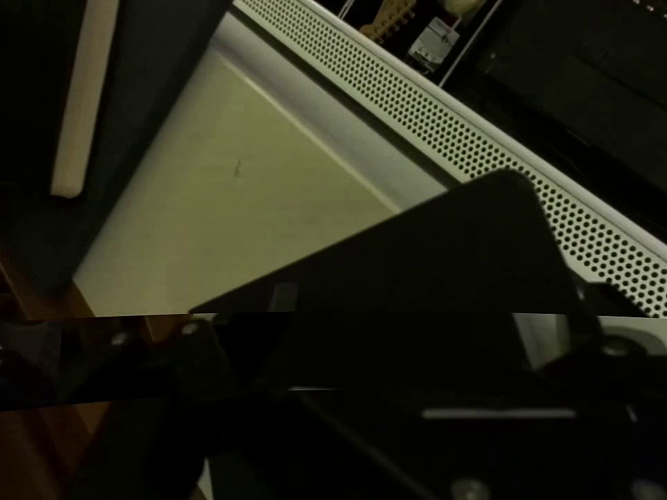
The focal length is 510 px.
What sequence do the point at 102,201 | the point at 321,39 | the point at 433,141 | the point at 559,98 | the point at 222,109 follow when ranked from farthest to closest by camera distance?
1. the point at 559,98
2. the point at 321,39
3. the point at 433,141
4. the point at 102,201
5. the point at 222,109

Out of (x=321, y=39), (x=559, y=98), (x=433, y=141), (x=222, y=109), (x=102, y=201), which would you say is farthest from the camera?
(x=559, y=98)

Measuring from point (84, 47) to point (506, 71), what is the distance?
72.6 cm

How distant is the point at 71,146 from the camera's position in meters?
0.233

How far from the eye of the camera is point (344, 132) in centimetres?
39.3

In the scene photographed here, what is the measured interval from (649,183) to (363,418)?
762mm

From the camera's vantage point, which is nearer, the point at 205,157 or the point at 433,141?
the point at 205,157

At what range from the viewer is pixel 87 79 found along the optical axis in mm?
231

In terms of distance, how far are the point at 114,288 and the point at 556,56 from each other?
0.754 meters

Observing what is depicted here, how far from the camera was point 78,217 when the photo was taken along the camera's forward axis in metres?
0.250

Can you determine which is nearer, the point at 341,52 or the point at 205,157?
the point at 205,157

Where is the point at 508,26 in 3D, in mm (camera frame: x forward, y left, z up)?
(810, -281, 358)

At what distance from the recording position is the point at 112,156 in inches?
9.39

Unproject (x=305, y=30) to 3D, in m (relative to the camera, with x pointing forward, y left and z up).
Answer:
(0.415, 0.023, 0.179)

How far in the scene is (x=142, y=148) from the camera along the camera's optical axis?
237 mm

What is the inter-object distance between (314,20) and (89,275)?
27.1 centimetres

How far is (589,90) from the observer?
2.438 feet

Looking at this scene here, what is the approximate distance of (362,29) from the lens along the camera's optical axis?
1.283m

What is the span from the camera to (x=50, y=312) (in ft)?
0.830

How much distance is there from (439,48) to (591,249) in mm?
1026

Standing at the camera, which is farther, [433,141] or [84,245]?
[433,141]

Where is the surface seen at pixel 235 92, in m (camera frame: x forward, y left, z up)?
(0.211, 0.040, 0.065)

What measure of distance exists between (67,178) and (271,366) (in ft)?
0.573
